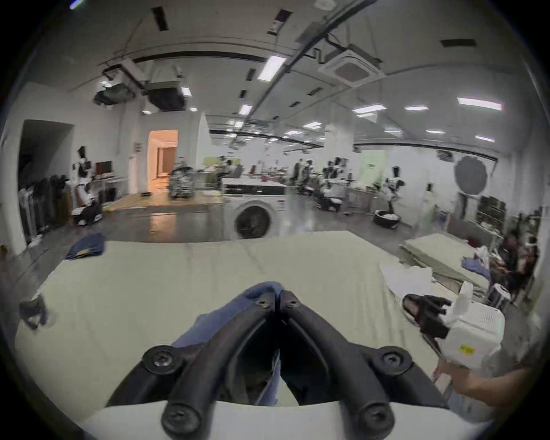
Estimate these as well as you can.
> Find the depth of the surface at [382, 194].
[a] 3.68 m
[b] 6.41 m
a
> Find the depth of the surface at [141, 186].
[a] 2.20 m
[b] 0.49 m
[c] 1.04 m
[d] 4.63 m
d
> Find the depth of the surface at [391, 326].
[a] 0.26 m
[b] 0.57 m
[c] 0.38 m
c
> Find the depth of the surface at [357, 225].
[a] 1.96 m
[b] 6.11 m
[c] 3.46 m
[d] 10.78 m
c
